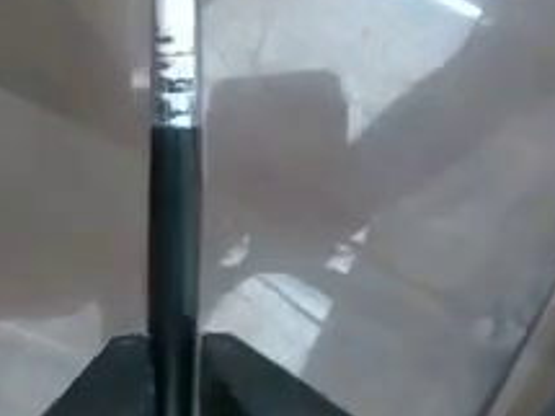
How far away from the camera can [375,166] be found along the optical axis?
0.462 feet

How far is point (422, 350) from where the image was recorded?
0.152m

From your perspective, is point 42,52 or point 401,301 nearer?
point 42,52

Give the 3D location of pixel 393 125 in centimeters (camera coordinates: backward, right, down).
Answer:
(-14.0, 1.7, -1.3)

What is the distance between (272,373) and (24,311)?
0.055 metres

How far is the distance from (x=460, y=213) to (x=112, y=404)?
3.20 inches

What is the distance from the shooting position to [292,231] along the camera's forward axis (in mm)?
139

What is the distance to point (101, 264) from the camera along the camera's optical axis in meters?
0.134

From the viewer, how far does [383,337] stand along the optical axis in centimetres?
14.9

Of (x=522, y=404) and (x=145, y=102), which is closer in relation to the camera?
(x=145, y=102)

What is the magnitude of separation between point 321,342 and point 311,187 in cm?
2.7

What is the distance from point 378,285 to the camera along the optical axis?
14.6 centimetres

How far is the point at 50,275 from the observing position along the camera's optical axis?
0.132 meters

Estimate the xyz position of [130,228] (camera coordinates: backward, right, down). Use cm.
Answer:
(-13.4, -2.4, 0.3)

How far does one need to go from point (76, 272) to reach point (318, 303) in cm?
4.1

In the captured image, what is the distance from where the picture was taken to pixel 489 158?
0.479 feet
